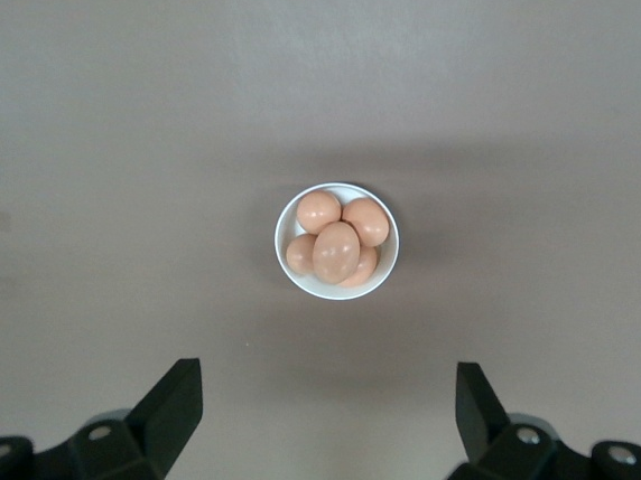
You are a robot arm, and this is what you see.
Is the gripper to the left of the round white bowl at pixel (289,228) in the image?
No.
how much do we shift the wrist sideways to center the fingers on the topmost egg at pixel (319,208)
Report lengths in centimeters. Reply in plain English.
The off-center distance of the topmost egg at pixel (319,208) from the gripper centerline is 2.5 centimeters left.
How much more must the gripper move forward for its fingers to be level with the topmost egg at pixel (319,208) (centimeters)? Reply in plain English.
Looking down the gripper's axis, the fingertips are behind the topmost egg at pixel (319,208) by 24.7 centimeters.
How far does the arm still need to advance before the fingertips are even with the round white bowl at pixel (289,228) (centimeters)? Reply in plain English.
The fingertips would draw level with the round white bowl at pixel (289,228) after a forward move of 27.1 centimeters.
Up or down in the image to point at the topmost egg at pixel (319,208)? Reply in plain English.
For pointing at the topmost egg at pixel (319,208), the required shift in the wrist image is up.
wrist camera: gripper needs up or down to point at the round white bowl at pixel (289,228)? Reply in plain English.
In the camera picture, the vertical way to aim at the round white bowl at pixel (289,228) is up.
